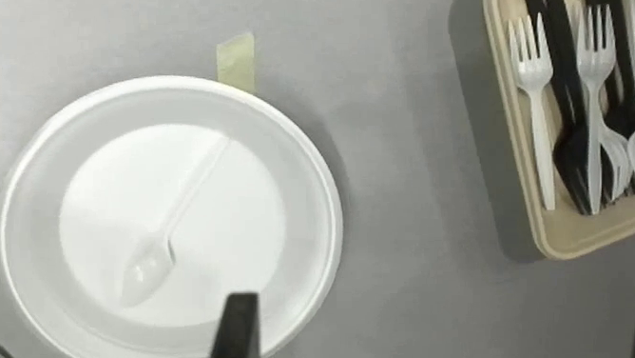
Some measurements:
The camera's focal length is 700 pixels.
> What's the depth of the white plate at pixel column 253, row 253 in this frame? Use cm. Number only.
49.2
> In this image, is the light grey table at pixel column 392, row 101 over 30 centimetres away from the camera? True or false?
True
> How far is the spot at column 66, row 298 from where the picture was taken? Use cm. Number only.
46.9
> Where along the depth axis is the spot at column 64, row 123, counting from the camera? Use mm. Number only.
422
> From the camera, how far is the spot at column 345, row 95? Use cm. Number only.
47.1
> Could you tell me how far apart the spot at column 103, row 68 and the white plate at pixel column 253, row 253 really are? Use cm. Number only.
16.0
